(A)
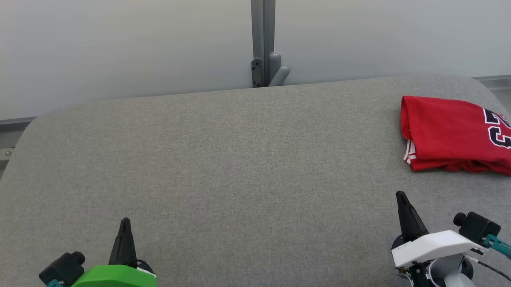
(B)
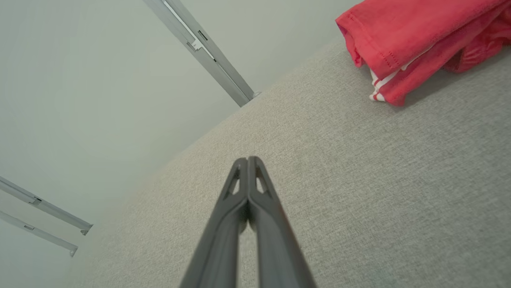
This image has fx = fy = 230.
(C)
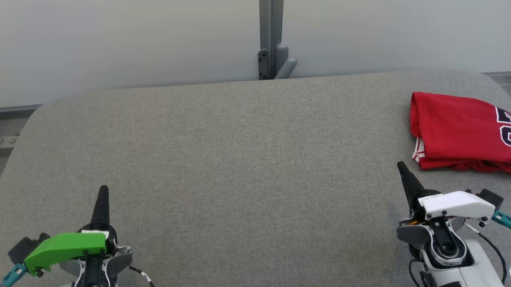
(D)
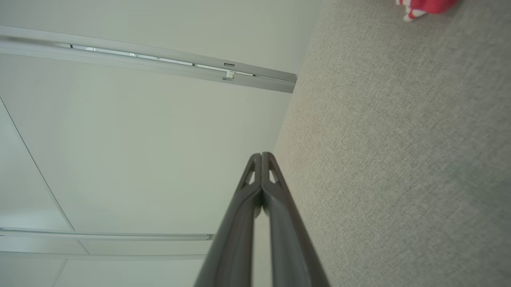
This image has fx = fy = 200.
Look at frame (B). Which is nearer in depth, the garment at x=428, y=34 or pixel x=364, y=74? Closer: the garment at x=428, y=34
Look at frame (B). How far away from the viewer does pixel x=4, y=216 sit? It's about 82.3 cm away.
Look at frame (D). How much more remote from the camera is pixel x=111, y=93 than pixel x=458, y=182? Depth difference is 54.5 cm.
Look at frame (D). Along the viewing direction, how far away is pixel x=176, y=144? Its depth is about 80.9 cm.
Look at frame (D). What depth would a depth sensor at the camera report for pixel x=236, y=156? 88.4 cm from the camera.
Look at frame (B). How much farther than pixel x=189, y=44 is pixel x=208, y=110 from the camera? Something like 12.7 cm.
